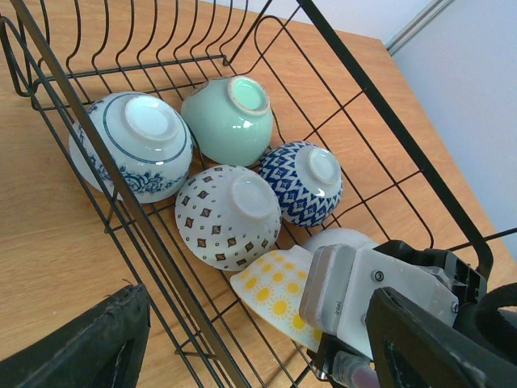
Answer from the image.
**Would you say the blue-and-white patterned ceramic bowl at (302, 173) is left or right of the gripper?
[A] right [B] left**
A

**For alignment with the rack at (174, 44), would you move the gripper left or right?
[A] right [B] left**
B

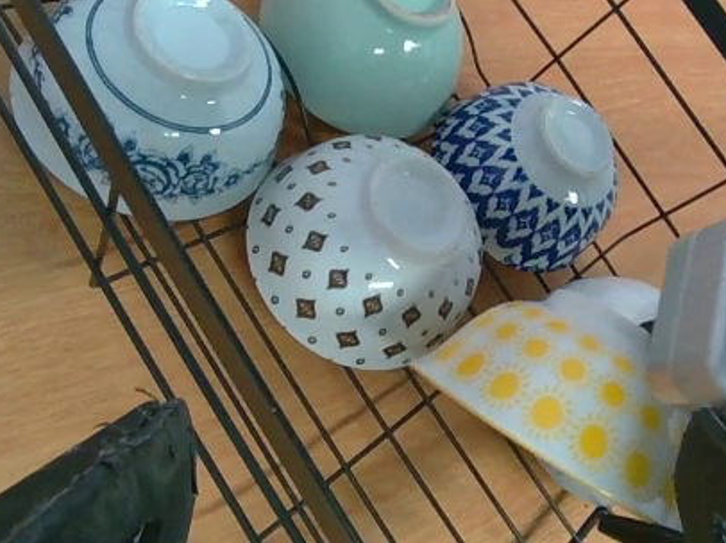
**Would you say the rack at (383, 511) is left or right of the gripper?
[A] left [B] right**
A

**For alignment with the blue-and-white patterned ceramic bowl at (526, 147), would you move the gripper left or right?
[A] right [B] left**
A

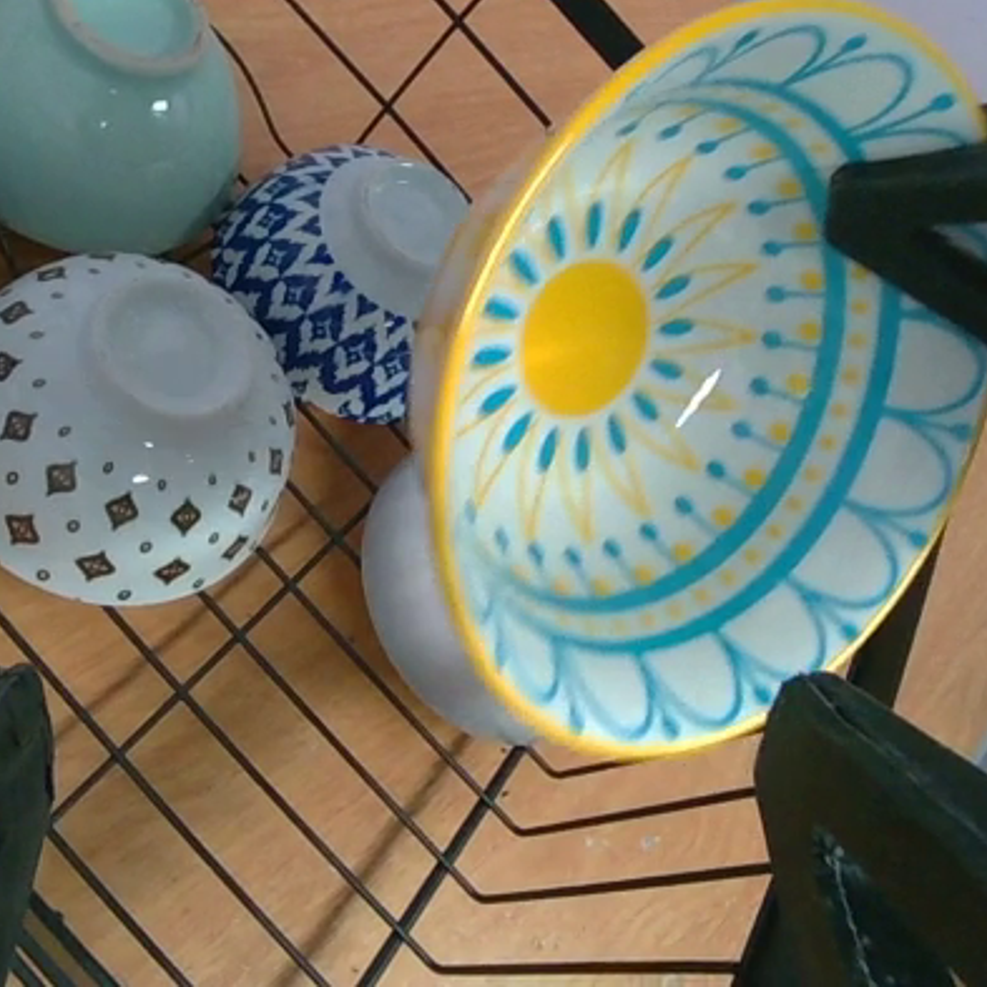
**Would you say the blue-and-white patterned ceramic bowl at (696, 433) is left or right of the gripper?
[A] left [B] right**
B

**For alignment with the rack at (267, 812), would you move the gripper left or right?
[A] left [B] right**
A

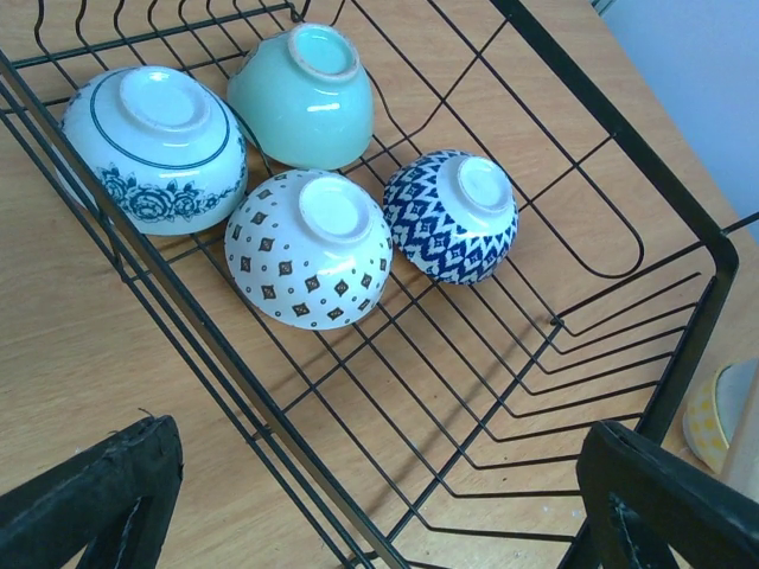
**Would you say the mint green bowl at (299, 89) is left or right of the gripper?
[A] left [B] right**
A

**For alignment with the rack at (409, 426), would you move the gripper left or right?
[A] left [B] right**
B

